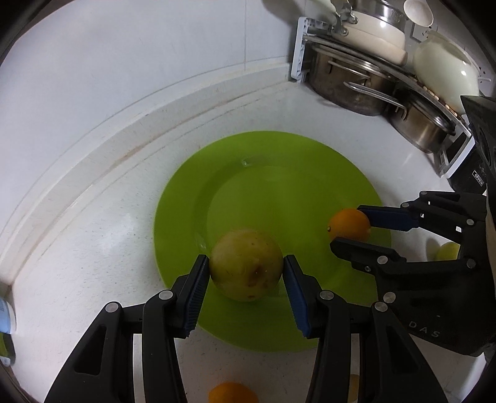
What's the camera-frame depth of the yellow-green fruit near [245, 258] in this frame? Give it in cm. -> 9.9 cm
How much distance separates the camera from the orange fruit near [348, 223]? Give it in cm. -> 13.4 cm
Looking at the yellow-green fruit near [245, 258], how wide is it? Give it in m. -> 0.043 m
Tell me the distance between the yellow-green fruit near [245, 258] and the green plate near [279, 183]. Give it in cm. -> 11.2 cm
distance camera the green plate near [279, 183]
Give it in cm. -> 19.2 cm
